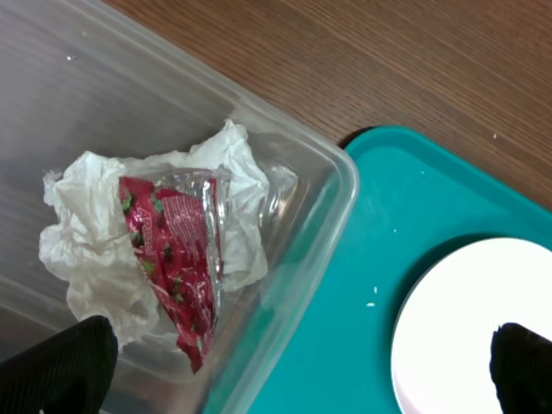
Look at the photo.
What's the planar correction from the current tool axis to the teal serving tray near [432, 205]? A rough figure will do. Right 11 cm, down 8 cm.
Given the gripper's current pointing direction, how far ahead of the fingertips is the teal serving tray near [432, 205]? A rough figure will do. 22 cm.
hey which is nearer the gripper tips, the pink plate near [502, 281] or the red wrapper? The red wrapper.
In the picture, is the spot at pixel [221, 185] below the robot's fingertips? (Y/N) N.
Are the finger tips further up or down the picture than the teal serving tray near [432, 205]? Down.
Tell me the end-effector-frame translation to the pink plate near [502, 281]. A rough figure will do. Right 17 cm, down 14 cm, forward 20 cm.
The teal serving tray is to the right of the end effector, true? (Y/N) Y.
